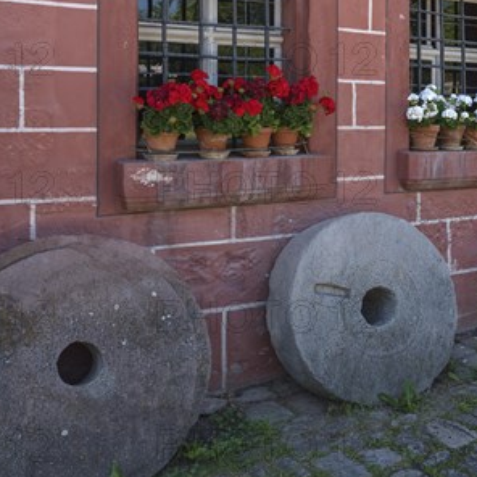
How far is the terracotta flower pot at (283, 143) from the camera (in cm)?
430.5
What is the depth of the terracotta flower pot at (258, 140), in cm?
418.8
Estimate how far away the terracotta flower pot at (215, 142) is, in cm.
403.5
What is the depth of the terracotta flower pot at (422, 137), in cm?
491.4
